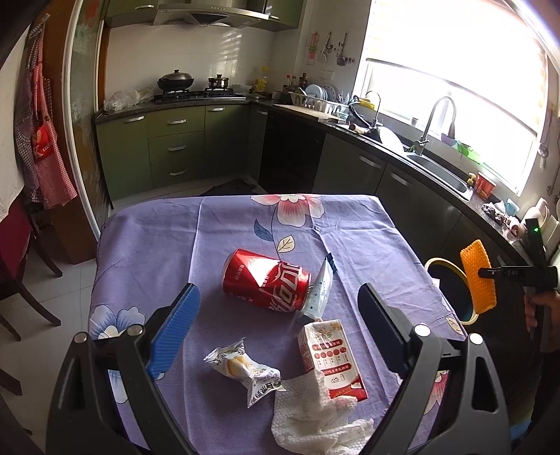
<question>Estimate depth: the spot at (258, 110). I need it in meters. Leave out the unit.</question>
<answer>1.5</answer>
<question>Camera-to-spot at (373, 89) range, in meters? Leave out the unit.</question>
<answer>1.3</answer>
<question>Measure the straight-line distance from the spot at (314, 102) to the spot at (151, 142). I need it in meters. Leave out the unit.</question>
<answer>1.2</answer>
<question>Quick one: the spot at (351, 385) or the spot at (151, 142), which is farther out from the camera?</question>
<answer>spot at (151, 142)</answer>
<question>Compared with the spot at (314, 102), is the spot at (145, 275) closer to the camera?</question>
<answer>Yes</answer>
